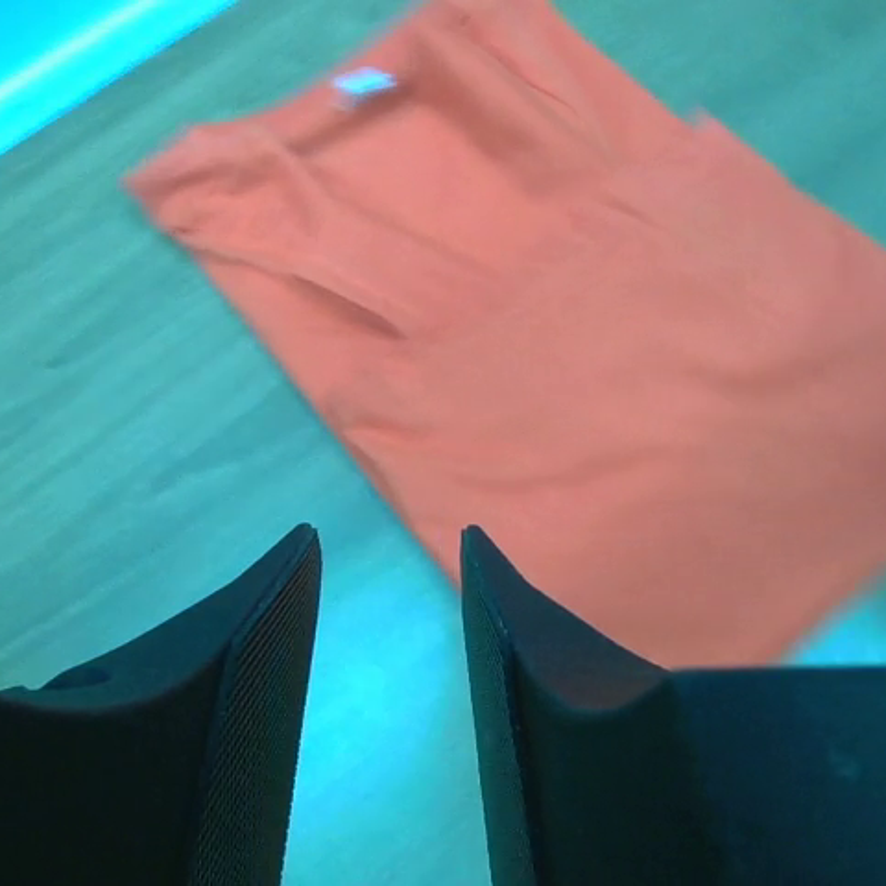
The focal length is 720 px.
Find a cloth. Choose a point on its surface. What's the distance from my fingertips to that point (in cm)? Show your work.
Where the fingertips would meet: pixel (388, 532), depth: about 14.9 cm
Cloth: pixel (573, 323), depth: about 33.2 cm
Forward = object depth - fingertip depth = 33.2 - 14.9 = 18.3 cm
Right of the fingertips: about 7.8 cm
Down from the fingertips: about -7.6 cm
Straight-line distance = sqrt(forward^2 + right^2 + down^2) = sqrt(18.3^2 + 7.8^2 + (-7.6)^2) = 21.3 cm
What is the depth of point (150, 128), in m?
0.408
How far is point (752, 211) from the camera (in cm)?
34.1
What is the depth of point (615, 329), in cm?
32.9
